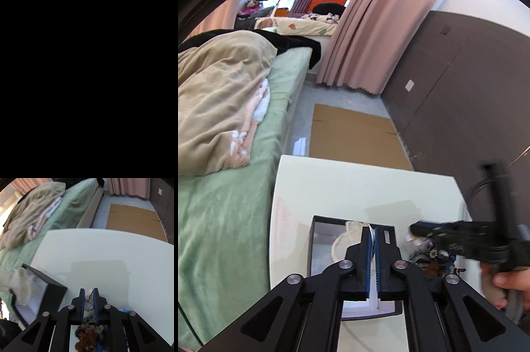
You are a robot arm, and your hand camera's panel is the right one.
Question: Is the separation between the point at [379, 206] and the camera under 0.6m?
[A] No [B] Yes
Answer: [B]

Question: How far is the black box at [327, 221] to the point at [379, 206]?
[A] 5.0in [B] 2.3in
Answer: [A]

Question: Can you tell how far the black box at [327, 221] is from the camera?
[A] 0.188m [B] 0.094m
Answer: [A]

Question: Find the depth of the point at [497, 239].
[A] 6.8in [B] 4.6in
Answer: [B]

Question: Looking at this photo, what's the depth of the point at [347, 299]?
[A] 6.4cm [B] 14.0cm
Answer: [A]

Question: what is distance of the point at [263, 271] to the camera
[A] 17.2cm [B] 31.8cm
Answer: [A]

